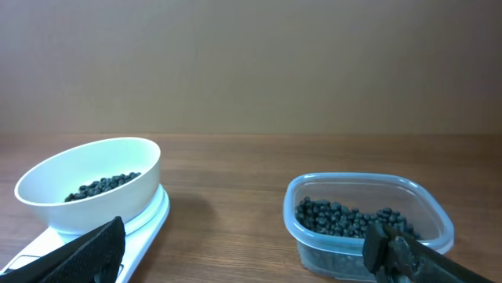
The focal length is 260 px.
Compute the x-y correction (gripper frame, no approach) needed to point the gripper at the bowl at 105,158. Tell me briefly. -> Shift 23cm left and 12cm down.
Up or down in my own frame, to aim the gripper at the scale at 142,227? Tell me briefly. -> Go down.
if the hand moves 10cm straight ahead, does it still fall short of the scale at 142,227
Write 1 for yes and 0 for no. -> 1
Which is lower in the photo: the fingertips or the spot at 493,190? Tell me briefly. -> The fingertips are lower in the photo.
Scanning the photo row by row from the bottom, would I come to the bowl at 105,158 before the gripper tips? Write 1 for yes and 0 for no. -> 0.
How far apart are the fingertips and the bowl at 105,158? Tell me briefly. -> approx 39cm
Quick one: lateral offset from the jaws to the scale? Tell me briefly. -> Estimate: 14cm left.
